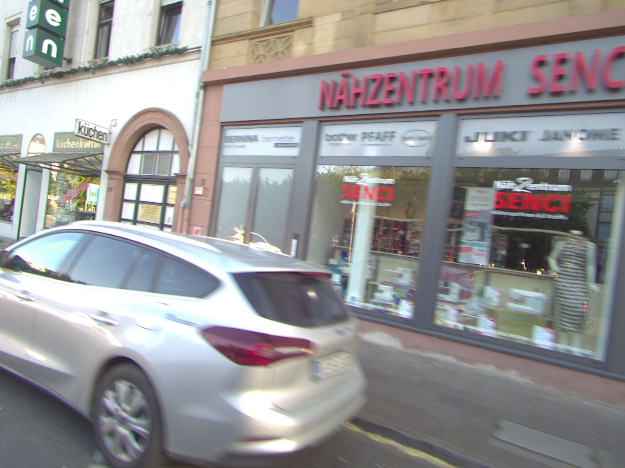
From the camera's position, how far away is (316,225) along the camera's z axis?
7.73m

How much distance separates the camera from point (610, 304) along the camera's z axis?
4.92 metres

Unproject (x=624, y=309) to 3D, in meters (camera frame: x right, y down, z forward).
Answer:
(3.73, 0.86, 4.62)

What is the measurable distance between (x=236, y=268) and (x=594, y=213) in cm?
1152

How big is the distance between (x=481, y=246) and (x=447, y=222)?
88 cm

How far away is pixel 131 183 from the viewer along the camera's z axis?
9916 mm

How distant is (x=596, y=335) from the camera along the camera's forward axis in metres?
5.80

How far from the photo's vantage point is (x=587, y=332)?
203 inches

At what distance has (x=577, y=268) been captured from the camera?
5.26 meters

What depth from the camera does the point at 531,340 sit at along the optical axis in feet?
19.1

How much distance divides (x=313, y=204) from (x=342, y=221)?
78.2 inches

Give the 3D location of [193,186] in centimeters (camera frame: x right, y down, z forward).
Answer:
(-261, -100, 842)

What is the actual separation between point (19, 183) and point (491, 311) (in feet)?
47.2

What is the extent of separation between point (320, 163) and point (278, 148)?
103 centimetres

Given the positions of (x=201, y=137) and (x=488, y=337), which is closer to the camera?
(x=488, y=337)

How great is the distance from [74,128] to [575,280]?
12.6m

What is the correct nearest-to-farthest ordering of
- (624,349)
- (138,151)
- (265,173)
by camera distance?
(624,349), (265,173), (138,151)

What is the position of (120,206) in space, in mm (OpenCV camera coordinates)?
(-5041, -689, 10075)

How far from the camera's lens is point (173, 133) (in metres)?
8.96

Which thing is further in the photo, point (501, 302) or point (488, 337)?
point (501, 302)

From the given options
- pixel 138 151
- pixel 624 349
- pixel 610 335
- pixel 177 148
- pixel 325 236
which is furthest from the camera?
pixel 138 151

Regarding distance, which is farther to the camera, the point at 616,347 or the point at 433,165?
the point at 433,165

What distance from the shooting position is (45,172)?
1184 centimetres
